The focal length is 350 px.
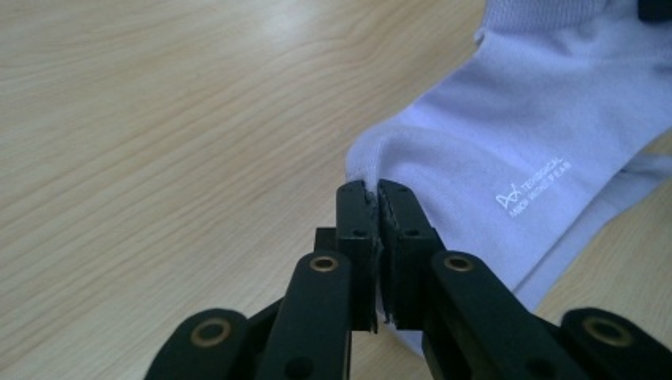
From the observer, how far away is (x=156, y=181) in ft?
0.60

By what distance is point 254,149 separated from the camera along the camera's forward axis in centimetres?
19.4

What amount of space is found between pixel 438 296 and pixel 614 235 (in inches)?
6.68

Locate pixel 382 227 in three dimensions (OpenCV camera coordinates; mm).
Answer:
(12, 10, 90)

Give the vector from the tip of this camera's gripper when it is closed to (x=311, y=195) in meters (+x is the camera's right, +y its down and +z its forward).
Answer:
(-0.023, -0.005, 0.069)

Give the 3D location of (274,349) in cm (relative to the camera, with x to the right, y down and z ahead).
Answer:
(-0.9, 2.4, 5.1)

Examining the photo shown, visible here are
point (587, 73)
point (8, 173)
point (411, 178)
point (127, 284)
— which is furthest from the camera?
point (8, 173)

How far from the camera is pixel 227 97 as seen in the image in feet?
0.69

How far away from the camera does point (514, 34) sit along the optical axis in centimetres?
13.9

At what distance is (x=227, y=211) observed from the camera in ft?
0.58

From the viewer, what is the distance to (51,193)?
6.90 inches

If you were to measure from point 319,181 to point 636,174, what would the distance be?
172 mm

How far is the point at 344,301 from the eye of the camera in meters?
0.06

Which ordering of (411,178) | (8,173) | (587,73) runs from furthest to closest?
1. (8,173)
2. (587,73)
3. (411,178)

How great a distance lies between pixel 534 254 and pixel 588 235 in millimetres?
95

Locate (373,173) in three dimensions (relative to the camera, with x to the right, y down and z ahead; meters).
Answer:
(0.011, -0.005, 0.103)

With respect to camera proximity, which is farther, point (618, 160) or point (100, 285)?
point (100, 285)

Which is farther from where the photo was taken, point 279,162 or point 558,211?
point 279,162

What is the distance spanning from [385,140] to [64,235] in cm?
16.3

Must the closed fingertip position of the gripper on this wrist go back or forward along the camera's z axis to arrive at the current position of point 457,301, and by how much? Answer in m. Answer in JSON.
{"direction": "back", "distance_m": 0.055}

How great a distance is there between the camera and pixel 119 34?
23.2 centimetres

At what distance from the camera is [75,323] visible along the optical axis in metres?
0.15

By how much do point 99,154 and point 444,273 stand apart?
197 millimetres

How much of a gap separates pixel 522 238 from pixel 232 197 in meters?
0.13

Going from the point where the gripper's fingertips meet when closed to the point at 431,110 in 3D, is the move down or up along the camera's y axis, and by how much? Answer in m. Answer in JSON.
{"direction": "up", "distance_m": 0.038}

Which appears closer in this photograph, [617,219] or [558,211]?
[558,211]

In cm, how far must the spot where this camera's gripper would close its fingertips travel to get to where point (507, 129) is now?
6.7
